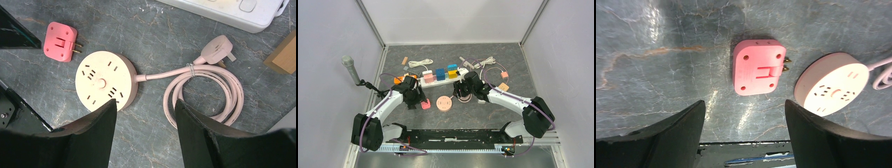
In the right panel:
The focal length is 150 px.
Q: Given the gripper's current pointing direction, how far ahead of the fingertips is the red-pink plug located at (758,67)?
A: 3.8 cm
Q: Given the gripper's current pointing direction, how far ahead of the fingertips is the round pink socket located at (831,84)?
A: 4.4 cm
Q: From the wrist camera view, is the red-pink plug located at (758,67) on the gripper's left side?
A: no
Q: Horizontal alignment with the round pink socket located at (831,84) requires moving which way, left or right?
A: right
